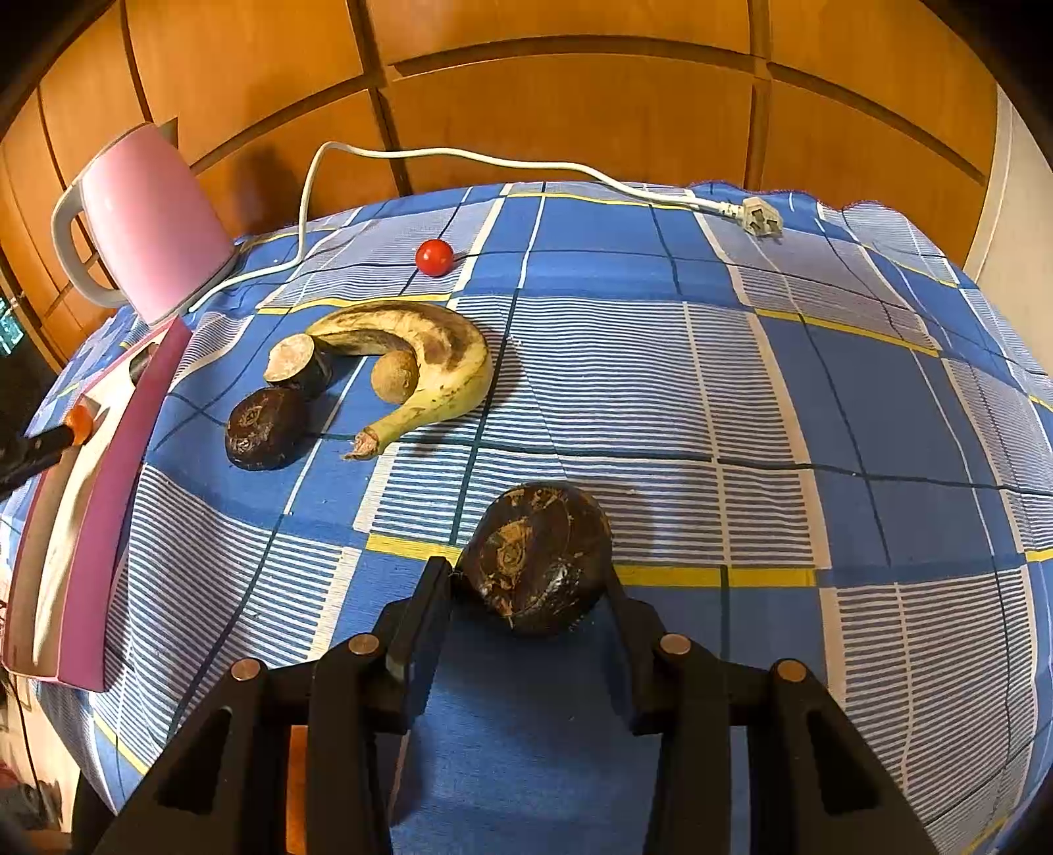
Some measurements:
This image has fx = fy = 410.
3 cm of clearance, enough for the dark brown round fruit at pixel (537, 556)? No
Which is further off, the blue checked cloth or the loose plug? The loose plug, by depth.
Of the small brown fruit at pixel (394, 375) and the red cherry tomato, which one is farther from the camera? The red cherry tomato, by depth.
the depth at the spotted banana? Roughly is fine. Roughly 16 cm.
